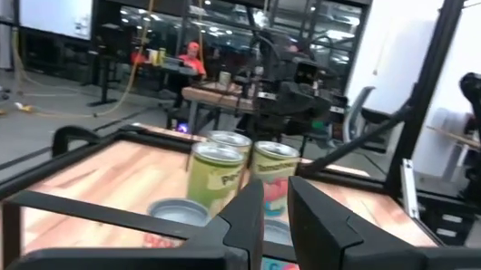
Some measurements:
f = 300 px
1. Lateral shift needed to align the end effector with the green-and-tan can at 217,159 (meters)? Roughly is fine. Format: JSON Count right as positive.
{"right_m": -0.05}
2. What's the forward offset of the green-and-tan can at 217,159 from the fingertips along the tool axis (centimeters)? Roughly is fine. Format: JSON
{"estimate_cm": 22}
